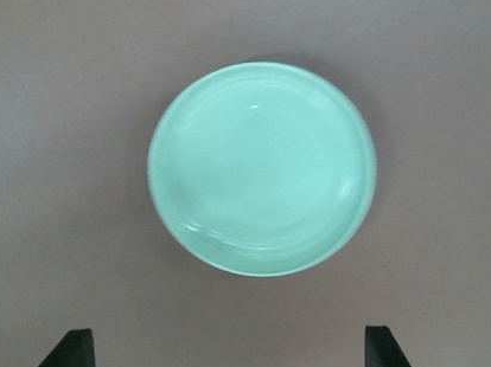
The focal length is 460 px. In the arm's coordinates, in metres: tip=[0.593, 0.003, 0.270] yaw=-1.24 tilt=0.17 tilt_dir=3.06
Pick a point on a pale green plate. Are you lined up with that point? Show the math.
Pale green plate: pixel (261, 167)
Spot straight below the gripper: (264, 156)
Offset right in the image ≈ -0.004 m
Offset up in the image ≈ -0.010 m
Image right, in the arm's axes = (cos(yaw), sin(yaw)) = (cos(-1.24), sin(-1.24)) = (0.325, -0.946)
Image up, in the arm's axes = (-sin(yaw), cos(yaw)) = (0.946, 0.325)
Move = offset right × image right + offset up × image up = -0.004 × (0.325, -0.946) + (-0.010) × (0.946, 0.325) = (-0.011, 0.001) m
New position = tip + move = (0.593, 0.003) + (-0.011, 0.001) = (0.582, 0.004) m
Length of the move = √((-0.011)² + 0.001²) = 0.011 m
Lined up (within 0.02 m)? 0.011 < 0.02, so yes
